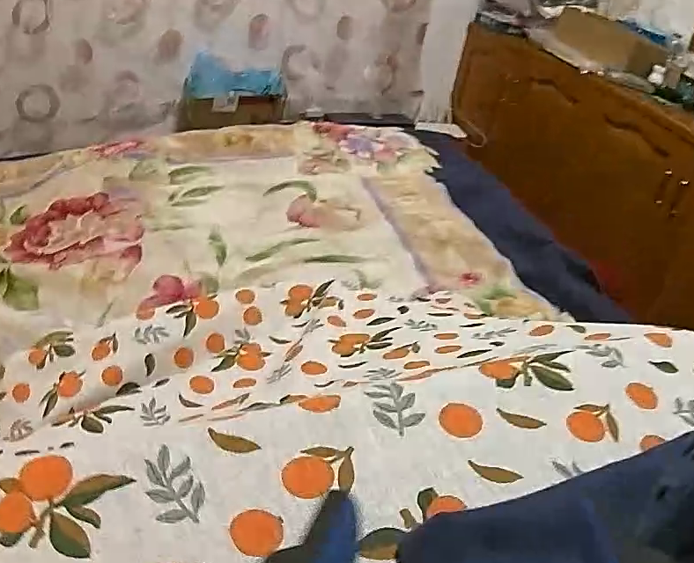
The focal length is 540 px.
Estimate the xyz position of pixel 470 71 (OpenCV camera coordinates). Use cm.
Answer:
(42.1, -80.0, 192.0)

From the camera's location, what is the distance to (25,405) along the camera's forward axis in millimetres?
426

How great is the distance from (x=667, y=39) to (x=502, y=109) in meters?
0.617

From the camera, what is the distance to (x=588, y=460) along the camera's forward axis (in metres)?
0.225

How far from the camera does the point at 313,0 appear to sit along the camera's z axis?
1.644 m

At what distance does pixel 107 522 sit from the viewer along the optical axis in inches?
7.13

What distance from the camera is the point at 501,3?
1.743 m

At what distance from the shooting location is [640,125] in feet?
4.079

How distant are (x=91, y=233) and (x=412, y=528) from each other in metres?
0.744

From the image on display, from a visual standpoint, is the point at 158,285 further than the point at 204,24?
No

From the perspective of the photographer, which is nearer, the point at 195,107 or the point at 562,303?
the point at 562,303

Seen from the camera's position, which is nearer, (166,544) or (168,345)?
(166,544)

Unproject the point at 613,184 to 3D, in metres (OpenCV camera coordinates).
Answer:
(0.701, -0.287, 1.349)

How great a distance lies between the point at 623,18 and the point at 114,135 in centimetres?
173.8

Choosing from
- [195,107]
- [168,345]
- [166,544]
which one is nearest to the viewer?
[166,544]

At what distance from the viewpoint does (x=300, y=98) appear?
181.7 cm

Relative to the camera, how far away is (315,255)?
761 millimetres

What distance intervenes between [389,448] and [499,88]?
1789 mm

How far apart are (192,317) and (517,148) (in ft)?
4.811

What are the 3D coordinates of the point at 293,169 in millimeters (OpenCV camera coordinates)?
(-103, -209, 1007)

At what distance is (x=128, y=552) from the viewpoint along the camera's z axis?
0.173 metres

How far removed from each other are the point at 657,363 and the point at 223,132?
1037mm

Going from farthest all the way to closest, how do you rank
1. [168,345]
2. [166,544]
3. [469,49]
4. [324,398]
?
[469,49]
[168,345]
[324,398]
[166,544]
